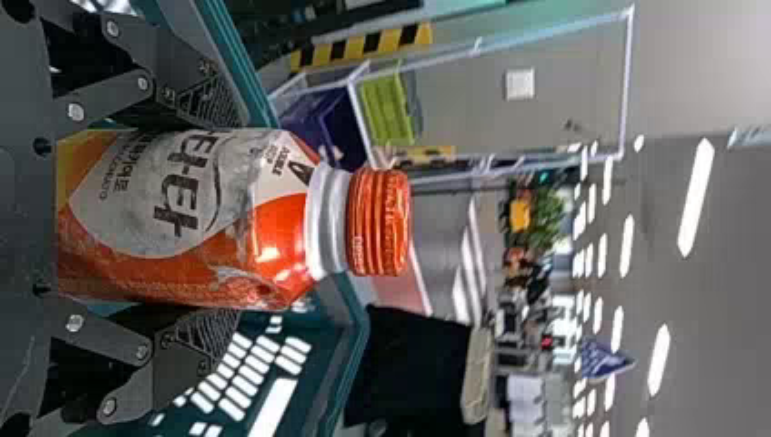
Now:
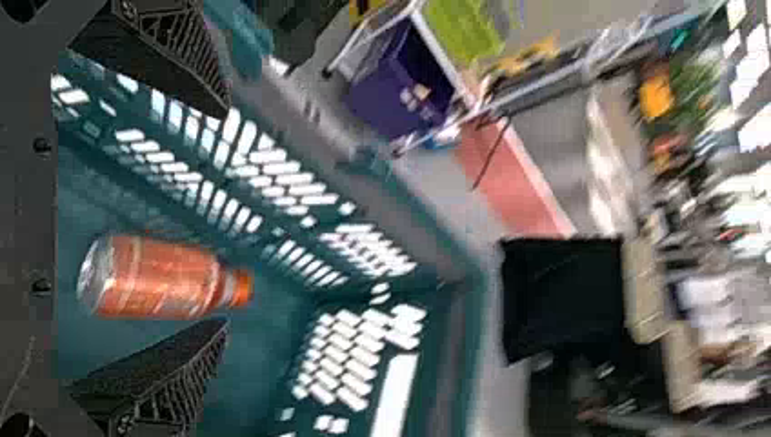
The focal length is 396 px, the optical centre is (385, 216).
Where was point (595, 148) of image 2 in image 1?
[467, 243]
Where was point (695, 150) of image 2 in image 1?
[539, 265]
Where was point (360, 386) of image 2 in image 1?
[243, 400]
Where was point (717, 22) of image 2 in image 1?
[568, 173]
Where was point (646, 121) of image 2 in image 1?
[510, 231]
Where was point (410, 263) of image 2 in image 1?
[311, 304]
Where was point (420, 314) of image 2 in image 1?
[308, 347]
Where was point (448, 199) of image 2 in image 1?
hidden
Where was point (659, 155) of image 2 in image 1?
[512, 263]
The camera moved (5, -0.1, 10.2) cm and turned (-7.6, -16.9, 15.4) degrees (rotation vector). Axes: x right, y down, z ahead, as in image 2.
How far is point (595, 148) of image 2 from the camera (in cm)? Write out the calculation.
In image 1: (467, 243)
Lens distortion: small
With the camera's turn undone = (467, 243) rotated by (7.6, 16.9, -15.4) degrees = (598, 148)
Disparity in x = 598 − 595 = 3 px, too small to triangulate
Depth ≈ 449.0 cm
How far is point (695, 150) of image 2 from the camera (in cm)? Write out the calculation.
In image 1: (539, 265)
Lens distortion: small
With the camera's turn undone = (539, 265) rotated by (7.6, 16.9, -15.4) degrees = (696, 148)
Disparity in y = 148 − 150 = -2 px, too small to triangulate
Depth ≈ 444.4 cm
